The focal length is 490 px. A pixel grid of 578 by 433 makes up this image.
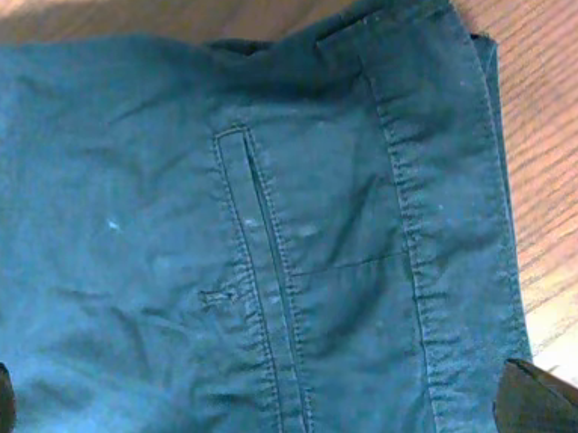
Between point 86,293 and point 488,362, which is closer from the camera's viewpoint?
point 488,362

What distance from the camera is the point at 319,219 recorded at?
0.733 ft

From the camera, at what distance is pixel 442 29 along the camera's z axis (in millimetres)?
210

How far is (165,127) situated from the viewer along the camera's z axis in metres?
0.23

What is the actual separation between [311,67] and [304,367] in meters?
0.14

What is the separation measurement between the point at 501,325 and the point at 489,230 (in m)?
0.04

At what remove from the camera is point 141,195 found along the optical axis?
0.24 m

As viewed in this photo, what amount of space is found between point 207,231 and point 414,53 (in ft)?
0.40

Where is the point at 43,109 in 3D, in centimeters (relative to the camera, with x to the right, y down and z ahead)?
(-12.5, -5.4, 23.9)

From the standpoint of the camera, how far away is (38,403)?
254mm

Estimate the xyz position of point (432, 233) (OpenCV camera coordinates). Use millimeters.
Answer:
(62, 7, 219)

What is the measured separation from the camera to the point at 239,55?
22.9 cm

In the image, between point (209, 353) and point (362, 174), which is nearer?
point (362, 174)

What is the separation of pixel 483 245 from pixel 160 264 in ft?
0.49

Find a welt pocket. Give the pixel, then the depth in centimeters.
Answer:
[263, 300], 23.1 centimeters

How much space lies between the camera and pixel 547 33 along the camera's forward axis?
219 mm

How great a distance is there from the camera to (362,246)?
223 millimetres

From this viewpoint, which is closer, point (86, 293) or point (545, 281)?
point (545, 281)
